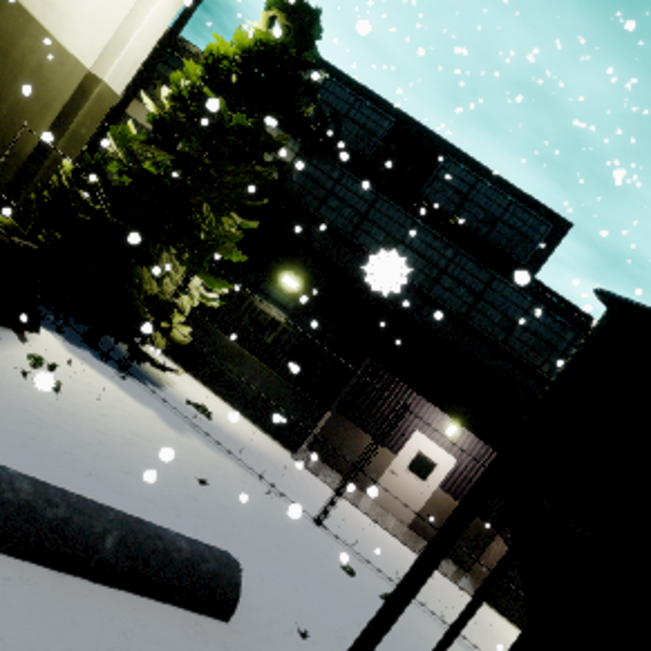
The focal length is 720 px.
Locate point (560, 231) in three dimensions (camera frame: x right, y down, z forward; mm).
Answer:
(7219, -2836, 22534)

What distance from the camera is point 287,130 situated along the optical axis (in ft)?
67.9

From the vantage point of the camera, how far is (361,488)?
847 inches

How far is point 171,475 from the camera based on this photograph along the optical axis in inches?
451

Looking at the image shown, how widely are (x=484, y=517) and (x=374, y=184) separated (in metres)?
10.2

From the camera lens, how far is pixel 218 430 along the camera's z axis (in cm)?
1649

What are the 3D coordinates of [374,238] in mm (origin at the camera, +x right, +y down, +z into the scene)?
(1370, -2396, 20246)

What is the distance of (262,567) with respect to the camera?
10.5 m

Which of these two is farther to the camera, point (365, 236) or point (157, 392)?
point (365, 236)

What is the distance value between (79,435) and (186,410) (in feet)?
19.5

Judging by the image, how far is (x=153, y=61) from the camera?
16.3m

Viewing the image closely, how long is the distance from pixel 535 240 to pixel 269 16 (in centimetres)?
1059

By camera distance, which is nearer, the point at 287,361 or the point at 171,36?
the point at 171,36

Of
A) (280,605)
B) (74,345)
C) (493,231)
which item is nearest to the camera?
(280,605)

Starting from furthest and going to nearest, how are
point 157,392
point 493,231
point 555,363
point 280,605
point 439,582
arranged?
point 493,231, point 555,363, point 439,582, point 157,392, point 280,605

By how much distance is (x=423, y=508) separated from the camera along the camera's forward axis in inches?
838

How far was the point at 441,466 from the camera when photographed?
21366mm

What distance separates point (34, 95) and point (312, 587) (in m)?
12.7

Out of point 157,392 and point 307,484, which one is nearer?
point 157,392

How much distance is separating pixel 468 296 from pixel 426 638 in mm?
9812

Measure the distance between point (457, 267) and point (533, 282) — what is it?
2.04 m

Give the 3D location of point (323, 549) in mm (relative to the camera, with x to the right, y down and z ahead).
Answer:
(-41, 4272, 13433)

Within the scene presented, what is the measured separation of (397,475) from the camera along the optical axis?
21420 mm
